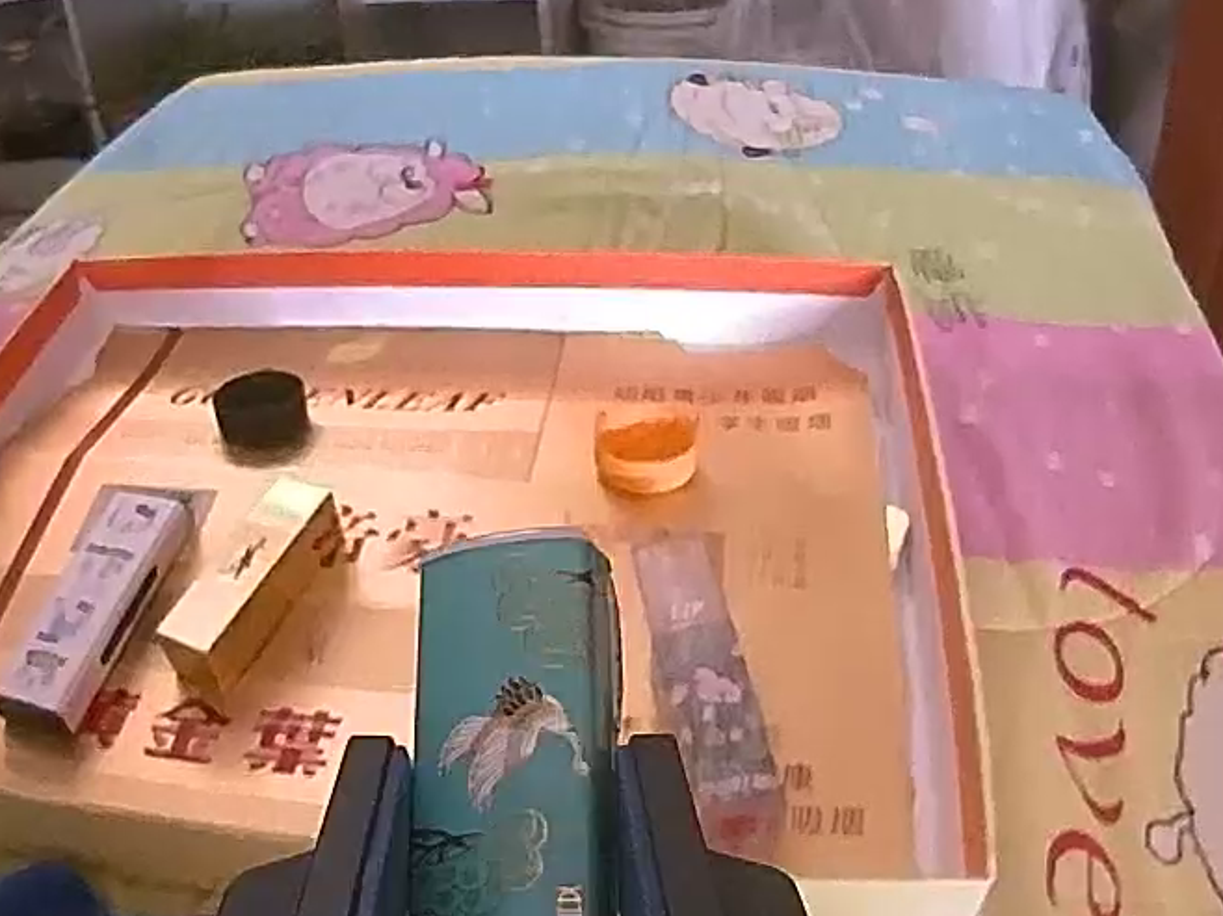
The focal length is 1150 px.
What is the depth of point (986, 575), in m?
0.299
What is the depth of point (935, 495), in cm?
28.1
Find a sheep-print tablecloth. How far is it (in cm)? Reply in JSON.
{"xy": [1134, 405], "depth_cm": 35.2}
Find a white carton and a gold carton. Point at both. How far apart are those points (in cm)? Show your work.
White carton: pixel (93, 606), depth ~ 29.4 cm
Gold carton: pixel (257, 588), depth ~ 28.8 cm
Offset in the image plane ~ 4.8 cm
Depth offset = 29.4 - 28.8 = 0.6 cm
Straight-line distance = sqrt(offset in the image plane**2 + depth offset**2) = sqrt(4.8**2 + 0.6**2) = 4.8 cm
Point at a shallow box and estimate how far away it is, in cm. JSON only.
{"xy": [933, 506], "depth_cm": 28.3}
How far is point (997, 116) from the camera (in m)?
0.544
